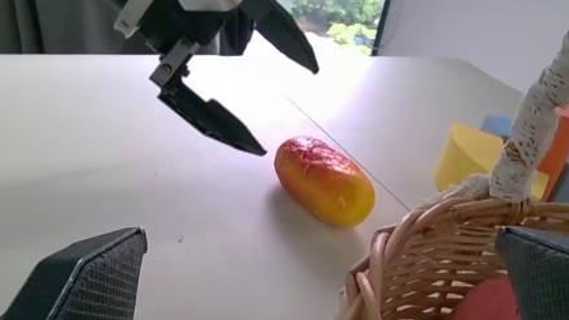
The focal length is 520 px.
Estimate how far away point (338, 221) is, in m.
0.40
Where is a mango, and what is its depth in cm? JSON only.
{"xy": [319, 175], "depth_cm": 39.8}
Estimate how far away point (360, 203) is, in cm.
39.2
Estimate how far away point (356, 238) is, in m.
0.40
